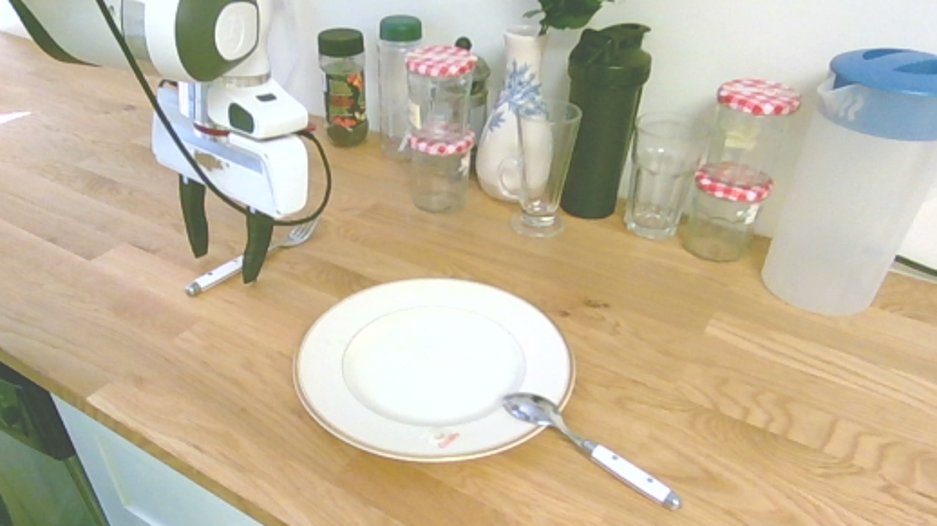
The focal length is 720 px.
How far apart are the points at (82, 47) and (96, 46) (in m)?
0.016
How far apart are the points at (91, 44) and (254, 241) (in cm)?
23.5
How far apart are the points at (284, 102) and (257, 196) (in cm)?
9.3
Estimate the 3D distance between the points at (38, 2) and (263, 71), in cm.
19.2
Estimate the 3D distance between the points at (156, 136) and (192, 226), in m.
0.101
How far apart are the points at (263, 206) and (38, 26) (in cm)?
23.3
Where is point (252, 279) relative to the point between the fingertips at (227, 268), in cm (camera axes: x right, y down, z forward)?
3.5, 1.5, -3.0
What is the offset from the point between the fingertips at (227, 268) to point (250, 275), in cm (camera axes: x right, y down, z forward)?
3.5, 1.1, -3.7
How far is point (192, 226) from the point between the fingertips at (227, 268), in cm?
5.8
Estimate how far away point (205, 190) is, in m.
0.785
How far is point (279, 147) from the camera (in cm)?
66.9
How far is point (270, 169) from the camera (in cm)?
66.8
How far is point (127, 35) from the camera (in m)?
0.554
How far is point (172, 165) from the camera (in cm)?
76.4
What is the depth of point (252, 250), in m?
0.748
